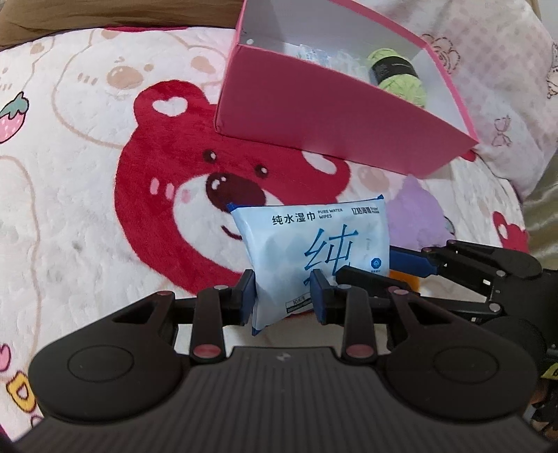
If I drew a straight line from the spot at pixel x=204, y=39 to the green yarn ball @ x=400, y=73, how long would it be? A rough figure will do. Write numbers in words.
Twenty-seven centimetres.
Range to the green yarn ball @ x=400, y=73? A rough figure will do. Write numbers in words.
Twenty-nine centimetres.
Which of the spot at pixel x=494, y=257 or the pink box @ x=334, y=115 is the shorter distance from the camera?
The spot at pixel x=494, y=257.
How much more distant than the spot at pixel x=141, y=131 is the spot at pixel x=459, y=221? A rough figure will do. Write numbers in words.
Eleven centimetres.
